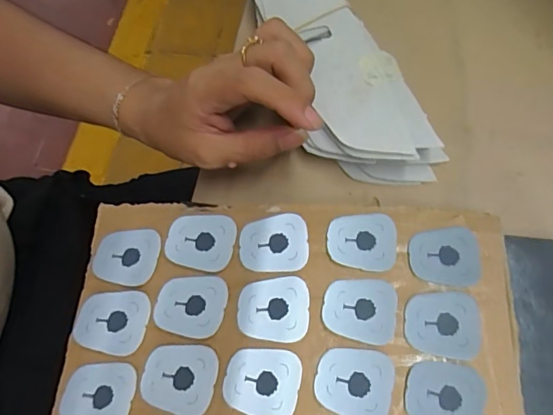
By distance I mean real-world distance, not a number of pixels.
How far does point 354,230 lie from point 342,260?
1.9cm

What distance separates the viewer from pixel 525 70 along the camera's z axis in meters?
0.303

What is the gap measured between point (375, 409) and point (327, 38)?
8.98 inches

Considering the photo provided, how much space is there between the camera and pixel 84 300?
0.270m

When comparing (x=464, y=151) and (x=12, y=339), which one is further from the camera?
(x=12, y=339)

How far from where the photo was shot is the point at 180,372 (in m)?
0.246

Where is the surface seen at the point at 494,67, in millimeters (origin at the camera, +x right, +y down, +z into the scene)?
(159, -102, 309)

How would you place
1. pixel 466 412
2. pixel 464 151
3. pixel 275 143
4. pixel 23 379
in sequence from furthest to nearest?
1. pixel 23 379
2. pixel 464 151
3. pixel 275 143
4. pixel 466 412

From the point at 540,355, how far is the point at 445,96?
180 millimetres

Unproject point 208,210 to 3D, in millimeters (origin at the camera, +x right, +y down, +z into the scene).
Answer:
(-40, 2, 280)

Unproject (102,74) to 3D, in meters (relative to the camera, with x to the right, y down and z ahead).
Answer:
(-0.116, -0.091, 0.314)

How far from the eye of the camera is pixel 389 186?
0.292 m

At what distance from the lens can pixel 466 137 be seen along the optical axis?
0.295m

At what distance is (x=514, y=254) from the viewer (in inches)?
9.65

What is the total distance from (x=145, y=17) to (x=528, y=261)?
4.643ft

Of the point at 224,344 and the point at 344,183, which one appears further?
the point at 344,183

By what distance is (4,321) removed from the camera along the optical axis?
0.347 metres

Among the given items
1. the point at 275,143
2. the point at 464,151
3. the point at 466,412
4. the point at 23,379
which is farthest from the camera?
the point at 23,379

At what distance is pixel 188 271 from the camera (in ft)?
0.866

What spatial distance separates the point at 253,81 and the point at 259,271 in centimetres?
10.4

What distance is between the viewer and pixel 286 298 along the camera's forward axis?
24.9 centimetres

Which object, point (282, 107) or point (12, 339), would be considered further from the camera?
point (12, 339)

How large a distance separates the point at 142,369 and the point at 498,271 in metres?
0.200
